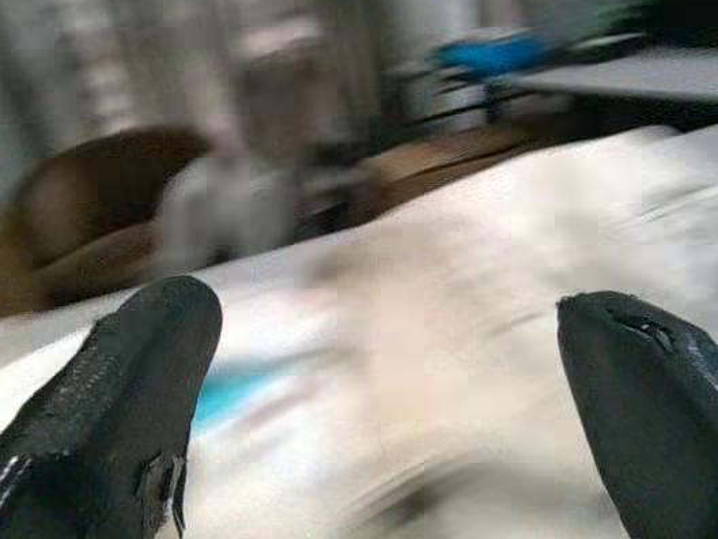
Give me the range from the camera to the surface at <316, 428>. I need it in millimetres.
210 mm
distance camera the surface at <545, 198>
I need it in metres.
0.328 m
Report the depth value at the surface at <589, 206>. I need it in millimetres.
306 mm
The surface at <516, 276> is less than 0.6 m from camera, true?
yes
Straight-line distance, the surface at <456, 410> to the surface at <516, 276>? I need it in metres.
0.096 m
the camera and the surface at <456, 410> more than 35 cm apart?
no
